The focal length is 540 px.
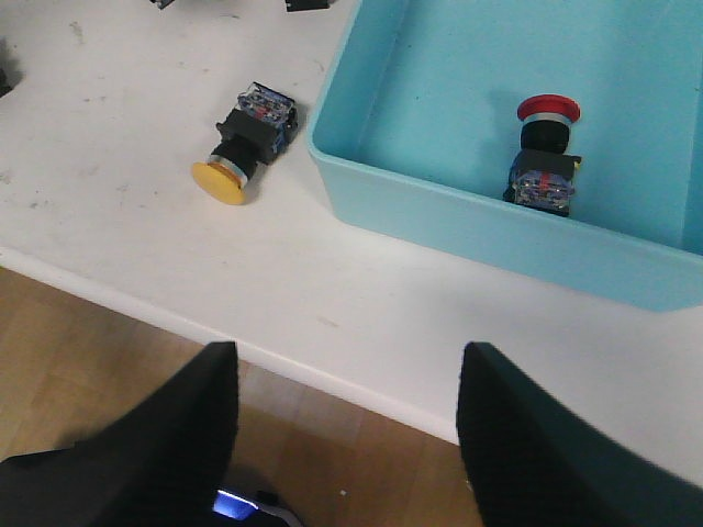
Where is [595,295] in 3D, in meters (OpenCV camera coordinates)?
(0.155, 0.028, 0.341)

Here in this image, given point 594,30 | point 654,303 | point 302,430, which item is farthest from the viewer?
point 302,430

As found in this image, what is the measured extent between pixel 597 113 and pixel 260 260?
25.2 centimetres

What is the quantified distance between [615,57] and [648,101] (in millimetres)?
41

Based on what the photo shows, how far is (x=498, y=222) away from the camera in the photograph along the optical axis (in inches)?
10.65

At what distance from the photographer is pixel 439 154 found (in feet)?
1.22

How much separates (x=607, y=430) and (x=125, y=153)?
35.4 centimetres

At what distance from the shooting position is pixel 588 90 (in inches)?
15.13

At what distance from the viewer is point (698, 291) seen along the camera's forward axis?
0.915 ft

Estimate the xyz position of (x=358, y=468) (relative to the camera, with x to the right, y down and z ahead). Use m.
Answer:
(0.020, 0.402, 1.004)

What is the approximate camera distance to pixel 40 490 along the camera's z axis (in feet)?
0.20

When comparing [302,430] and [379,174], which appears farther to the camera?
[302,430]

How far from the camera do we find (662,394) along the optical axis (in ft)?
1.06

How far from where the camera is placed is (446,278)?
13.68 inches

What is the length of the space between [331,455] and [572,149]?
2.634 ft

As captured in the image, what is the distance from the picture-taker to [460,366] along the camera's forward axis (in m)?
0.10

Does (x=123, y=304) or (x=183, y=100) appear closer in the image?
(x=123, y=304)

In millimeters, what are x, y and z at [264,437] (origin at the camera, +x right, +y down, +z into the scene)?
(-156, 349, 1014)

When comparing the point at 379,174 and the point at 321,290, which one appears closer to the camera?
the point at 379,174

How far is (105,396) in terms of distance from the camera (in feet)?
3.38

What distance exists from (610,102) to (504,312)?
170mm

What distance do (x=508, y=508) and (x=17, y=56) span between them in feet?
1.47

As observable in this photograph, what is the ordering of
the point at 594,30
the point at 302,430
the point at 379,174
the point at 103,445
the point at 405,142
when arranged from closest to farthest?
the point at 103,445 < the point at 379,174 < the point at 405,142 < the point at 594,30 < the point at 302,430
